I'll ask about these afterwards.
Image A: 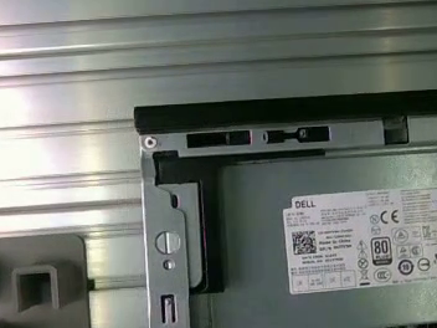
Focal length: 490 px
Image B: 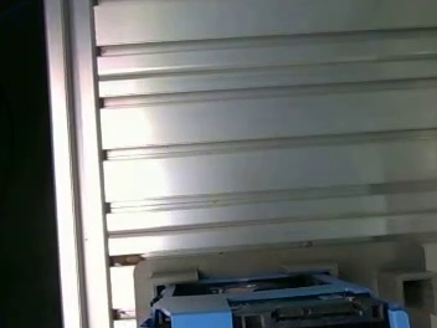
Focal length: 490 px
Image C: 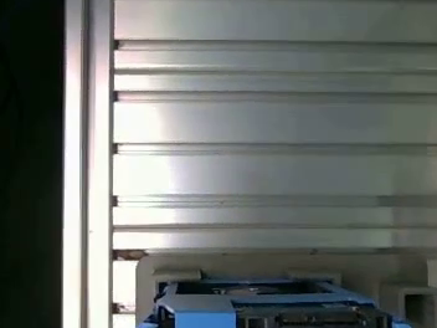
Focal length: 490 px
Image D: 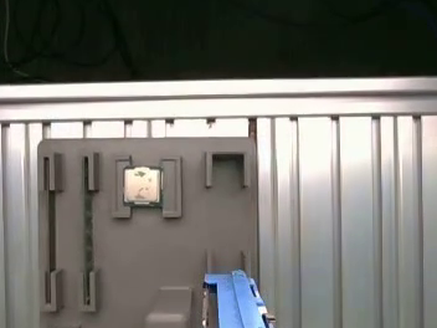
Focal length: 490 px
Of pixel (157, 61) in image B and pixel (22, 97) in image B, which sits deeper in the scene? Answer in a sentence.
Pixel (22, 97) in image B lies farther out.

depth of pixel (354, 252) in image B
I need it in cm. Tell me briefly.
36.6 cm or so.

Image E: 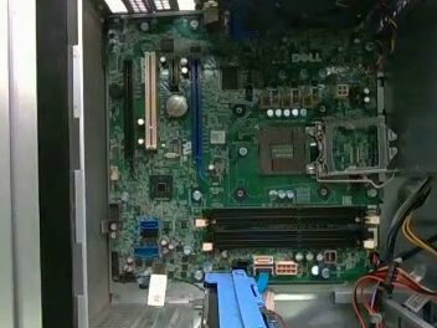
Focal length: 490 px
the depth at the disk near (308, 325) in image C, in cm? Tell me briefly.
Maybe 21.2 cm.

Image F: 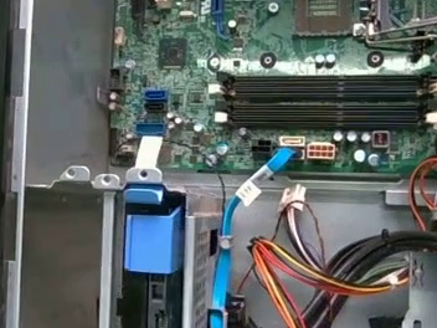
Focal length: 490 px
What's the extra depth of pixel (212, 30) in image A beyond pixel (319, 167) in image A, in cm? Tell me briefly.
About 17.0 cm further away.

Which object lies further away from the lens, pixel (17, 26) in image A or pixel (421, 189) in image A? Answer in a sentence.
Pixel (17, 26) in image A is deeper.

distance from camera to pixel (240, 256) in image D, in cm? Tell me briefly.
Somewhere near 46.3 cm.

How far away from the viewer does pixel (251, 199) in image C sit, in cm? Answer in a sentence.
That's 37.2 cm.

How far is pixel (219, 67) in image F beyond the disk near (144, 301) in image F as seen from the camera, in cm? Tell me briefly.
Roughly 14.5 cm.

